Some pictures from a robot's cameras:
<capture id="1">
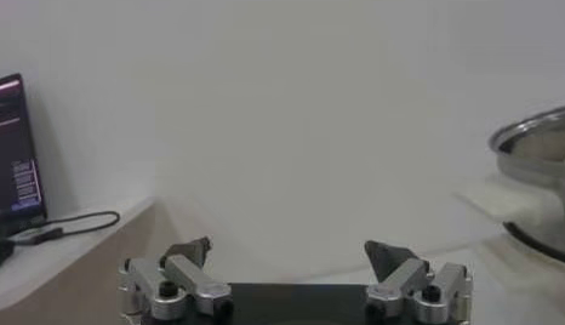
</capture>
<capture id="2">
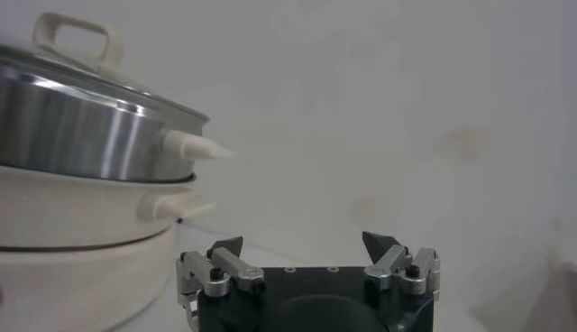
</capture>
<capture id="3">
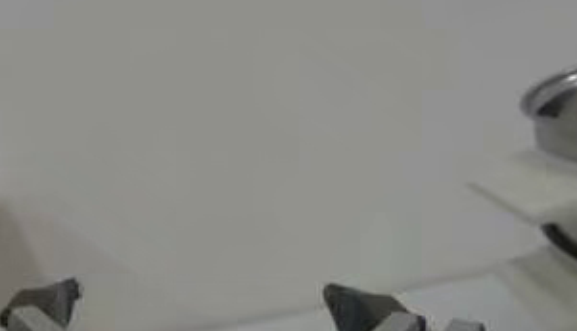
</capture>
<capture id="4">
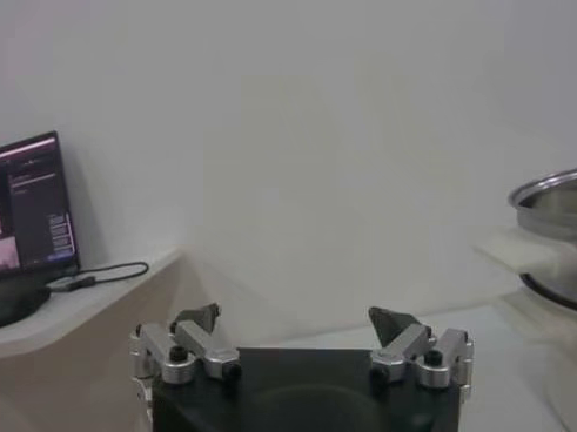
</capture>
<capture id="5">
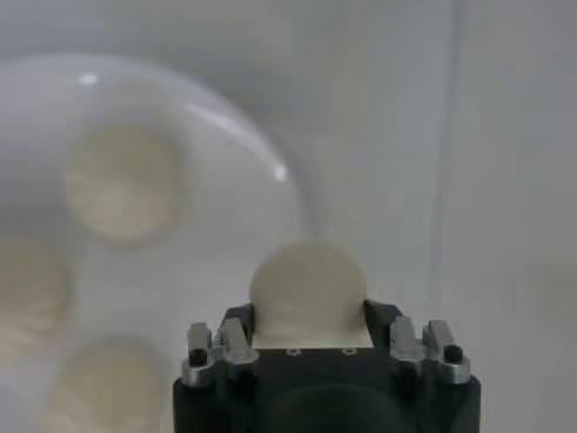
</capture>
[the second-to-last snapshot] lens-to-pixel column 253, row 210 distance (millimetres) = 666
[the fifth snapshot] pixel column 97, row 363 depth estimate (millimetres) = 281
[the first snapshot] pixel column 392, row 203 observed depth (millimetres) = 644
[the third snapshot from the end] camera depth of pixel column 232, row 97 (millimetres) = 640
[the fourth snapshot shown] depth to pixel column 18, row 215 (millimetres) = 700
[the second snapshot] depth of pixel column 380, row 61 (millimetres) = 577
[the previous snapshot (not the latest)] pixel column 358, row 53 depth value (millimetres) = 609
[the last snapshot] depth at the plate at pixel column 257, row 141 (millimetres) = 313
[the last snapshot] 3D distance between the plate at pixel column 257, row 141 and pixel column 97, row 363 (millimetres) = 205
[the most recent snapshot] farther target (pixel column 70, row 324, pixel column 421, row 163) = pixel column 421, row 163
